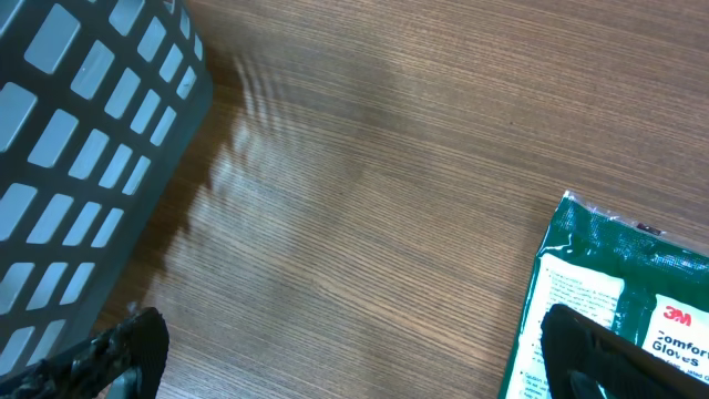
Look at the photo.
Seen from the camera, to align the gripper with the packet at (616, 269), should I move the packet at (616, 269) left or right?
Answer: Left.
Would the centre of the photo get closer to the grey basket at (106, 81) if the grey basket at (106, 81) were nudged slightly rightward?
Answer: Yes.
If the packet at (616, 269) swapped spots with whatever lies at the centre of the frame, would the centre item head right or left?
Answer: Right.
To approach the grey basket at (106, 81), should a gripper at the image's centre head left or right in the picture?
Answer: Left.
